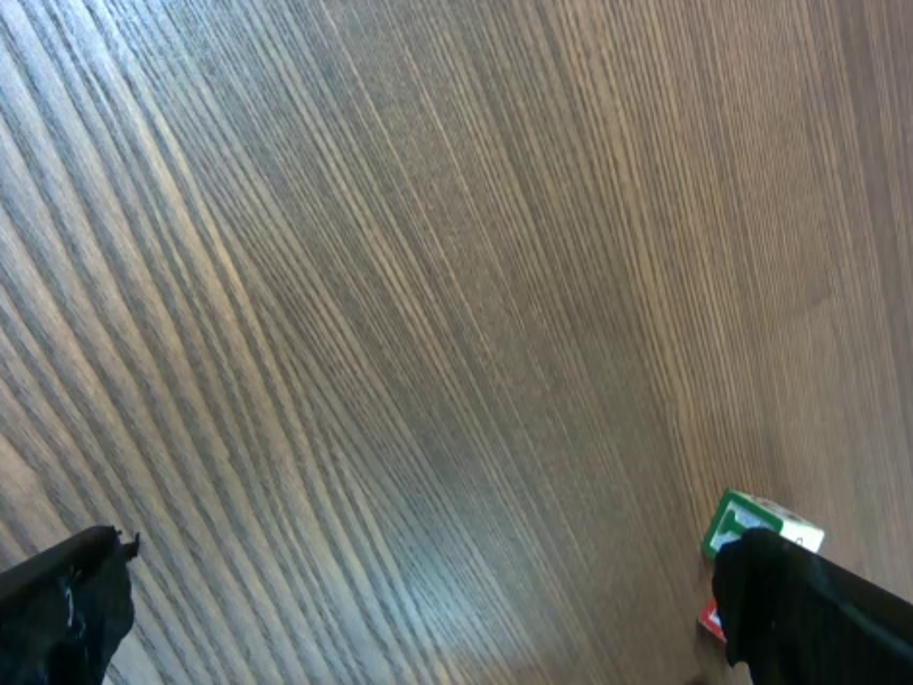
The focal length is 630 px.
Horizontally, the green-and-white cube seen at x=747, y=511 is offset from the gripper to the right.
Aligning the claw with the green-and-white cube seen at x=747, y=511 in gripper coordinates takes 0.133 m right and 0.111 m down.
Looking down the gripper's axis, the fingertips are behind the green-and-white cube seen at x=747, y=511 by 0.136 m.
